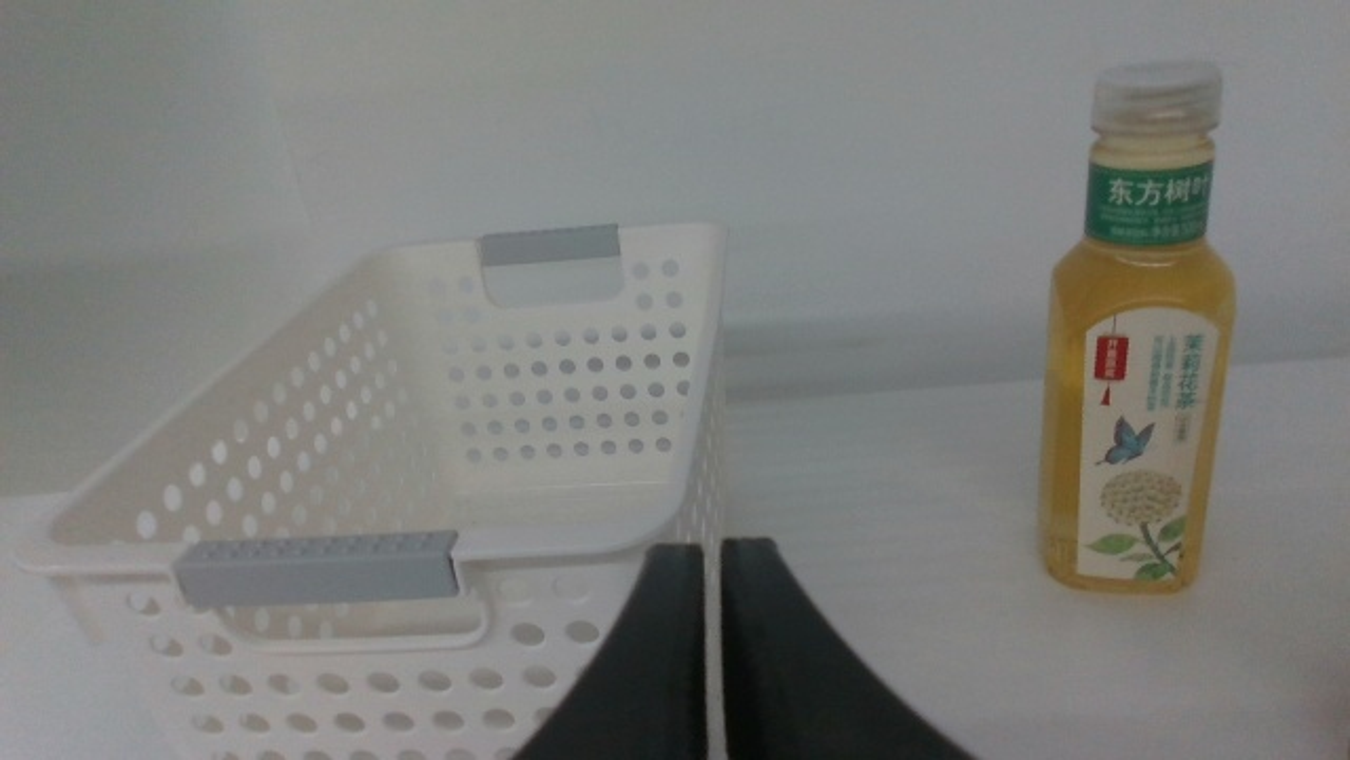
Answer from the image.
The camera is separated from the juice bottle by 13 in.
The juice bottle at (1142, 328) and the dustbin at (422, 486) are 14 in apart.
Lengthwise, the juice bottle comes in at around 8 in.
